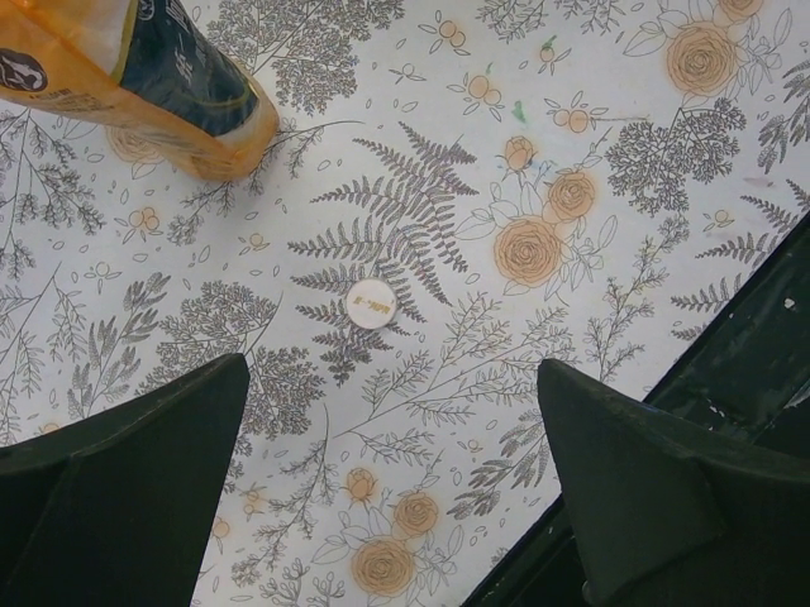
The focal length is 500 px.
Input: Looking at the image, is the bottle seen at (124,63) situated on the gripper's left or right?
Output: I'm going with left.
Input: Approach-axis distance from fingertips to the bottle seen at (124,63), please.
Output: About 2.2 in, forward only.
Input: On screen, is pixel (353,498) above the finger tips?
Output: No.
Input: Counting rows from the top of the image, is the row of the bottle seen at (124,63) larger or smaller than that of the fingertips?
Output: The row number is smaller for the bottle seen at (124,63).
